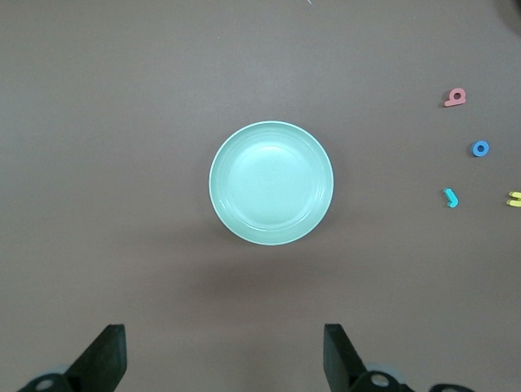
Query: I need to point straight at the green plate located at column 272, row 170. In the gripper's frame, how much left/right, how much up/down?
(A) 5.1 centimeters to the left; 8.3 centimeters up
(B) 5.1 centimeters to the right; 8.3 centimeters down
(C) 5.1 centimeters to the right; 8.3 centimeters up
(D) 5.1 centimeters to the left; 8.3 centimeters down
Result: C
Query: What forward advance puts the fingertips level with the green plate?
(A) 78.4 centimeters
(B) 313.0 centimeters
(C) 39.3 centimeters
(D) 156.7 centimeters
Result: C
